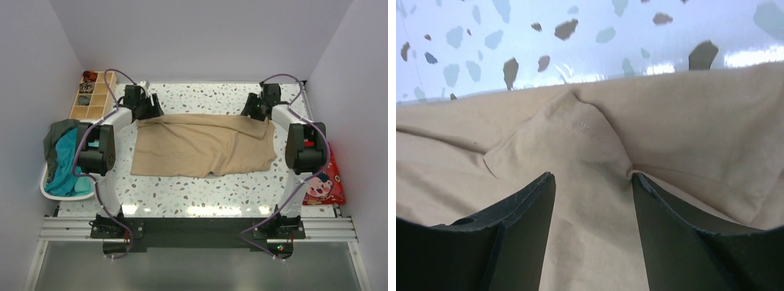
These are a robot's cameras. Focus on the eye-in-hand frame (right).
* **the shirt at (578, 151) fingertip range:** 0.025 m
